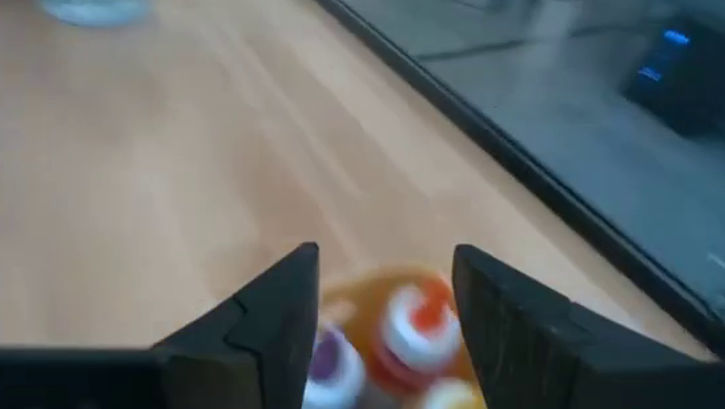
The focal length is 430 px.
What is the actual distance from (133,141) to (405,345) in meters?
0.297

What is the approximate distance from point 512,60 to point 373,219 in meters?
2.849

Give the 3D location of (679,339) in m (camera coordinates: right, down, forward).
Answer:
(0.227, 0.097, 0.319)

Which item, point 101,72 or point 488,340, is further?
point 101,72

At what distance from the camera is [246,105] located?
418 millimetres

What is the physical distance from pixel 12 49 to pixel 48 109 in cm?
11.9

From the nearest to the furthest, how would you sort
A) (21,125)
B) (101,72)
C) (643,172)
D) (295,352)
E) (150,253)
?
(295,352)
(150,253)
(21,125)
(101,72)
(643,172)

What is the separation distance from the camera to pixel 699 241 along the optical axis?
186.0cm

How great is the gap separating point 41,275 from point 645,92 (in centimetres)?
306.1

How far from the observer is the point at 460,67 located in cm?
260.9

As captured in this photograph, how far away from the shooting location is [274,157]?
37.2 cm

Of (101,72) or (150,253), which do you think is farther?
(101,72)

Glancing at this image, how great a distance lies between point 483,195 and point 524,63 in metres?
2.780

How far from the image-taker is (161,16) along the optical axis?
0.518 metres

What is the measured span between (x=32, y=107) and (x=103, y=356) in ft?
1.403

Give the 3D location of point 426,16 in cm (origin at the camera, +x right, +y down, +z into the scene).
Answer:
(45.2, -133.4, 306.7)

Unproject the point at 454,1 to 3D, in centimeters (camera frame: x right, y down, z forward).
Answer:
(72.0, -159.0, 339.2)

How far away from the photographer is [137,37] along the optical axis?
1.545ft

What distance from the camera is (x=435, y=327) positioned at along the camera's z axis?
174mm

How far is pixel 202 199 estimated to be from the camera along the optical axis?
32.4 centimetres

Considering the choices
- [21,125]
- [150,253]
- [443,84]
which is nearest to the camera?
[150,253]

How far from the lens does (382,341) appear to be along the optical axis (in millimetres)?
180

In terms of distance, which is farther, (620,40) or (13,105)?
(620,40)
